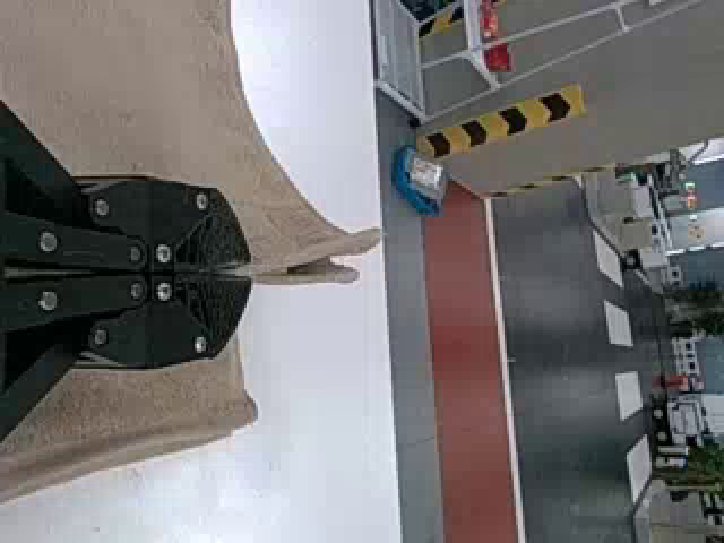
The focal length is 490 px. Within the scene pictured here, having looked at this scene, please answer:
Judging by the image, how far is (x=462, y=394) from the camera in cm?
241.1

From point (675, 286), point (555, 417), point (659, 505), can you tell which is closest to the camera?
point (555, 417)

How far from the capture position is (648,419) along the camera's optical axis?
7565 millimetres

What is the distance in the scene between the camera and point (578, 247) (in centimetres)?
536.8

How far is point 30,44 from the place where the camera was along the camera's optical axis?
11.06 inches

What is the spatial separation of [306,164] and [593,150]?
2.299 m

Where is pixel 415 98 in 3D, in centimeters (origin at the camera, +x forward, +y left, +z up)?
(229.6, -25.4, 81.7)

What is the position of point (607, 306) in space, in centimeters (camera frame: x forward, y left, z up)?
(626.8, -329.1, -47.2)

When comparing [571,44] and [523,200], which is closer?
[571,44]

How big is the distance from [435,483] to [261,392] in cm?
191.9

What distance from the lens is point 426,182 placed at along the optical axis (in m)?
2.177

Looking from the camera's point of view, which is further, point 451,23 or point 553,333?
point 553,333

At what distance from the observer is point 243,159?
0.372 m

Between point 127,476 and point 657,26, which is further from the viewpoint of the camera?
point 657,26

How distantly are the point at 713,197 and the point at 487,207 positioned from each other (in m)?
10.536

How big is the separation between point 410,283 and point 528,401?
159.3cm

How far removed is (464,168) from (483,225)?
0.613m

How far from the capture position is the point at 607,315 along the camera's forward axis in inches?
242.21

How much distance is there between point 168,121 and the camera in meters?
0.336

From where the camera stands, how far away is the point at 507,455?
274.5cm

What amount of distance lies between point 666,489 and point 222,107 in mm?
8753

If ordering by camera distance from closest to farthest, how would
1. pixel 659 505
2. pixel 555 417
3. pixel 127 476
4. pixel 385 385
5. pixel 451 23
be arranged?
1. pixel 127 476
2. pixel 385 385
3. pixel 451 23
4. pixel 555 417
5. pixel 659 505

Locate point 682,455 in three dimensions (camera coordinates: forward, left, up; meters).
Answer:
(7.507, -5.248, -3.037)
